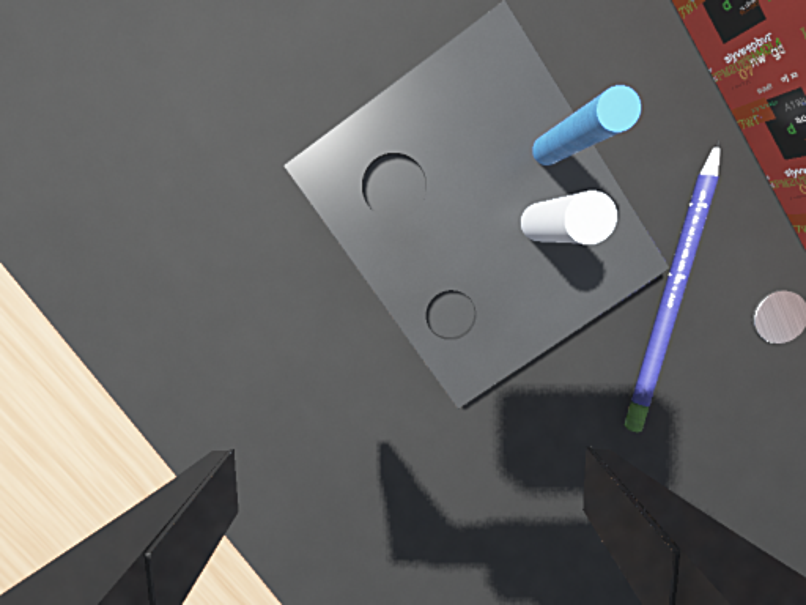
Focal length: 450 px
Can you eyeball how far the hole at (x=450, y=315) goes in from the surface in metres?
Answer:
0.005
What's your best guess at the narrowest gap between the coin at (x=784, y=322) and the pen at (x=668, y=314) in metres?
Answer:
0.035
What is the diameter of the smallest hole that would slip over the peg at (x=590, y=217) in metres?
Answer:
0.015
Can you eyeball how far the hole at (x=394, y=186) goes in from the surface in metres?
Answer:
0.005
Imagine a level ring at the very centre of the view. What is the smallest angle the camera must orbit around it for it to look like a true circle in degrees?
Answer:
9
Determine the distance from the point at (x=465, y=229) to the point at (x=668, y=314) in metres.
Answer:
0.095
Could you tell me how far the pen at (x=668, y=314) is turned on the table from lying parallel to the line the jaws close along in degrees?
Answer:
78
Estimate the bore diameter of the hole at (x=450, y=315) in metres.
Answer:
0.021
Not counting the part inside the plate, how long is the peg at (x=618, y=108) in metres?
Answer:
0.059
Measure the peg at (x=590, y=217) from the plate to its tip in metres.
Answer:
0.049
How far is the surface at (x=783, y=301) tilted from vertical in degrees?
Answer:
89
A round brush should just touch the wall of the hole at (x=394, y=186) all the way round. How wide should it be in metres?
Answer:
0.026
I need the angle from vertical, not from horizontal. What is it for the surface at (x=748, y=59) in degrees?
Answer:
0
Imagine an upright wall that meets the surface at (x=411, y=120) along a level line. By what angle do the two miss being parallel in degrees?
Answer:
90
